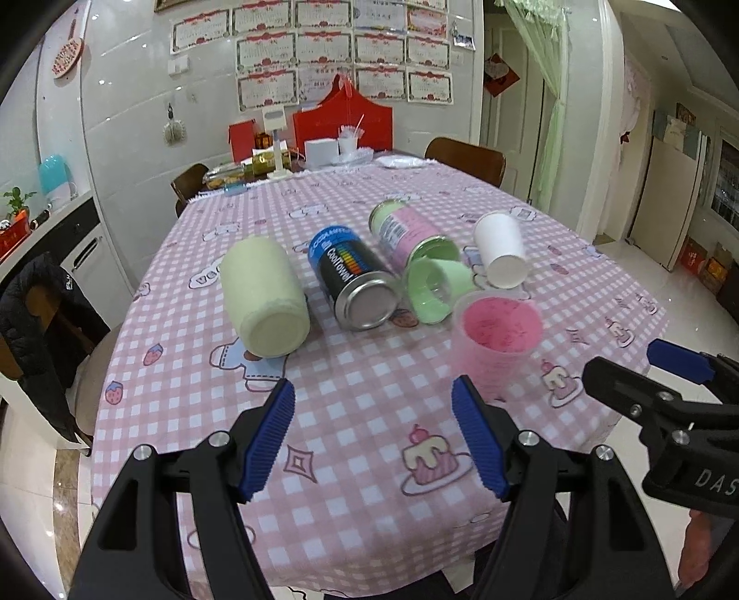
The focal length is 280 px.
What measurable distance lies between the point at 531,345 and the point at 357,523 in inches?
6.58

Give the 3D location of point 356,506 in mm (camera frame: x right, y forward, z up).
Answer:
(-10, 149, -126)

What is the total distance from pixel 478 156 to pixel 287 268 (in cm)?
92.0

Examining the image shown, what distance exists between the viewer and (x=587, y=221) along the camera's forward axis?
170.4cm

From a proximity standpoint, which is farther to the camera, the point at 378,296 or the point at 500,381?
the point at 378,296

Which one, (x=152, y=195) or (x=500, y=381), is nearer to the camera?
(x=500, y=381)

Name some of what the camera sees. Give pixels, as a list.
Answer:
- translucent pink plastic cup (498,344)

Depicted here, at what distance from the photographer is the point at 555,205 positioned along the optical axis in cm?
190.8

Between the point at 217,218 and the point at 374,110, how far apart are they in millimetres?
845

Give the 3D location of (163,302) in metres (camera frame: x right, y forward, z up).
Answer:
(-0.282, 0.308, 0.008)

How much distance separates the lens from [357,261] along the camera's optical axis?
0.247 m

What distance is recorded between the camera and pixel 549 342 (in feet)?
0.833

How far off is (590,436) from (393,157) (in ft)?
2.893

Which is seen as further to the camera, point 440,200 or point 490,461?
point 440,200

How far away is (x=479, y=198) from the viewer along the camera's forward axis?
591mm

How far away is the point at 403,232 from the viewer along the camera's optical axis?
0.305 meters

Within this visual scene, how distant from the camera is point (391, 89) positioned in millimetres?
1095

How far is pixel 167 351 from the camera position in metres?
0.245
